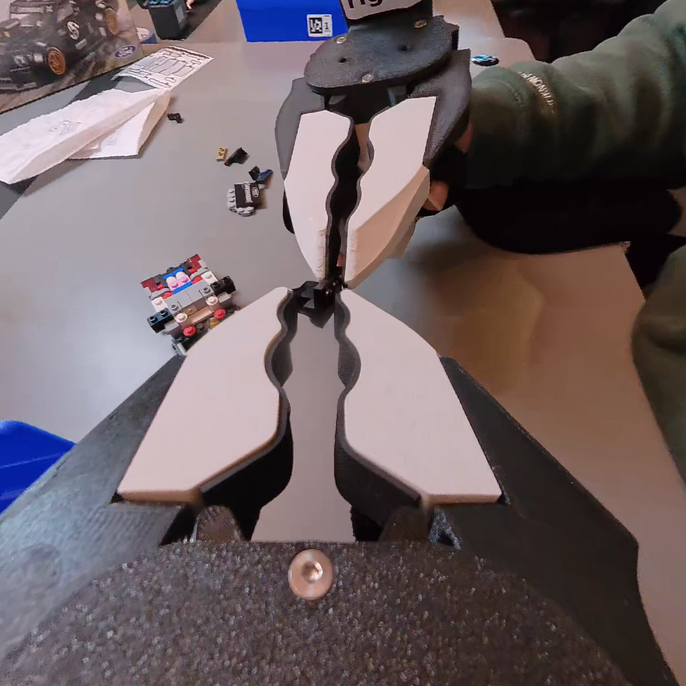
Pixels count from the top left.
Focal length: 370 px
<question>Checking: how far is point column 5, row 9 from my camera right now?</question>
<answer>Approximately 0.374 m.</answer>
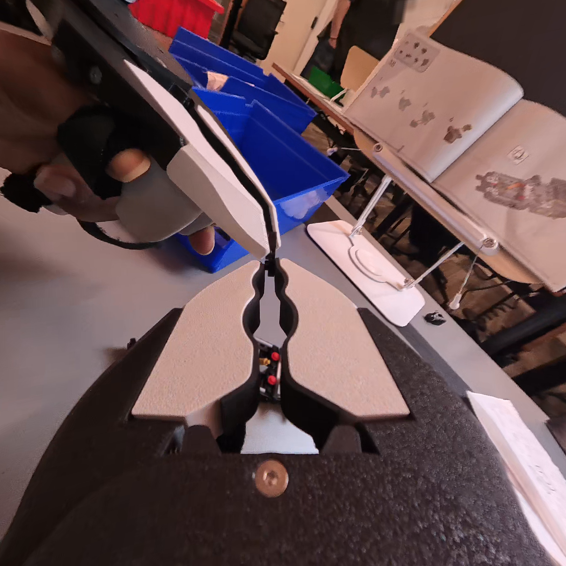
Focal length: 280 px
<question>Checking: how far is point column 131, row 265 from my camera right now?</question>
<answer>Approximately 0.255 m.</answer>
